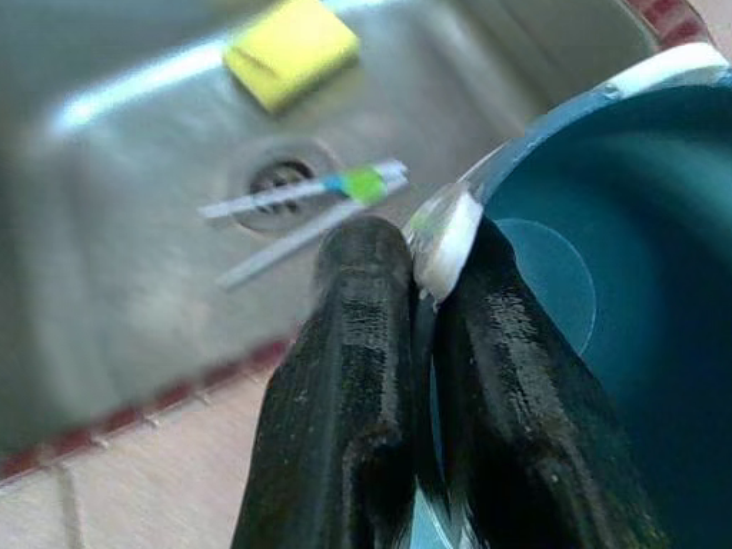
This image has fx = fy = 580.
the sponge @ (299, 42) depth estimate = 45.6 cm
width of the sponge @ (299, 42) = 9.1 cm
